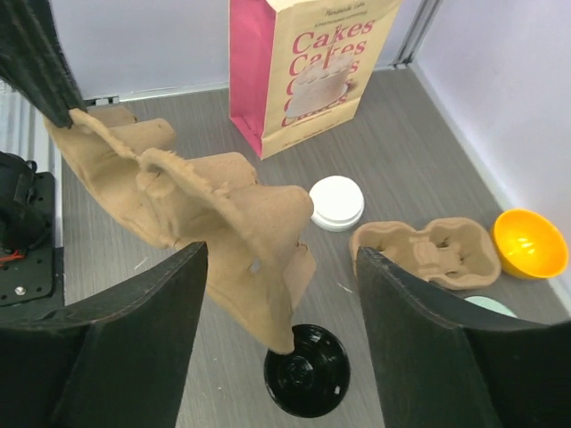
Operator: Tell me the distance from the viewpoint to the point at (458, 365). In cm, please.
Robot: 6.2 centimetres
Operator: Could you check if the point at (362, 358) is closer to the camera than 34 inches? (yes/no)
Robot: yes
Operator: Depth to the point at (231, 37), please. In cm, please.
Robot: 48.3 centimetres
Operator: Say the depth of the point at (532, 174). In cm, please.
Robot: 58.2 centimetres
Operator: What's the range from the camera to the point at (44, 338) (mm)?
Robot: 50 millimetres
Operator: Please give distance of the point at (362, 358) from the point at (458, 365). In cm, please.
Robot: 44.0 centimetres
